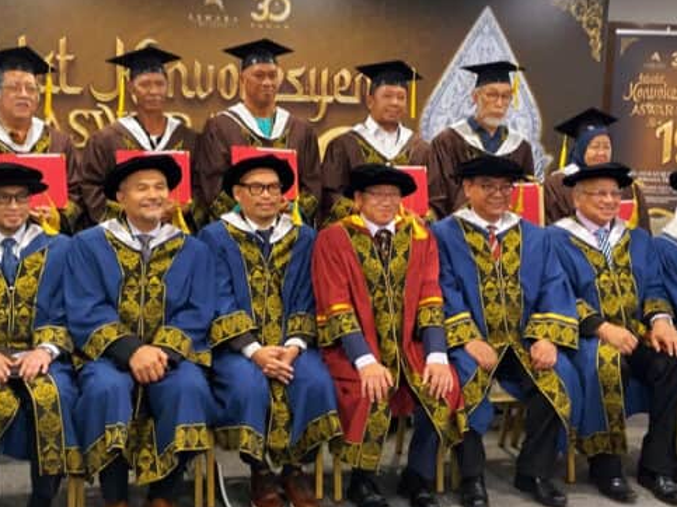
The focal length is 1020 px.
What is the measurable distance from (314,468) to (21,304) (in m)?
1.27

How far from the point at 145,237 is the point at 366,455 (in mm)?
1099

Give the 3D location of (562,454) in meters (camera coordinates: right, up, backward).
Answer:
(0.86, -0.77, -3.95)

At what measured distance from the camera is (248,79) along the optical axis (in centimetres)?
445

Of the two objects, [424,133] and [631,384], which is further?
[424,133]

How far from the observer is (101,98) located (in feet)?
23.8

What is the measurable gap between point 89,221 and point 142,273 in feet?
3.94

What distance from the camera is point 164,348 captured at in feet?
11.4

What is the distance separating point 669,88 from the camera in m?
8.06

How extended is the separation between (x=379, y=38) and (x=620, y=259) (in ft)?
13.3

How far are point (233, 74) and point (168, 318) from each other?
4146mm

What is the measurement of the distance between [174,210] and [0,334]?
32.7 inches

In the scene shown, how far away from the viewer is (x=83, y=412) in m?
3.33

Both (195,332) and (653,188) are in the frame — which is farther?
(653,188)

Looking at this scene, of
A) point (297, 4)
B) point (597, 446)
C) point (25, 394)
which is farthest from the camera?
point (297, 4)

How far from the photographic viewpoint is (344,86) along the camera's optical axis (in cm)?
769

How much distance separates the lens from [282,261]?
3763mm

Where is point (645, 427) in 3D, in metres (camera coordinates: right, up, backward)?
(1.49, -0.84, -4.96)

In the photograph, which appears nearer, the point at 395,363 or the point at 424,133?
the point at 395,363

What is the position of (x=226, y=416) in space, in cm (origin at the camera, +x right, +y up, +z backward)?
(-38, -55, -350)

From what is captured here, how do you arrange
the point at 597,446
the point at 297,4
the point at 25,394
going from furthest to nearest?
1. the point at 297,4
2. the point at 597,446
3. the point at 25,394

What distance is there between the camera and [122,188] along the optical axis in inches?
140

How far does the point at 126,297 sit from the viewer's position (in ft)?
11.5
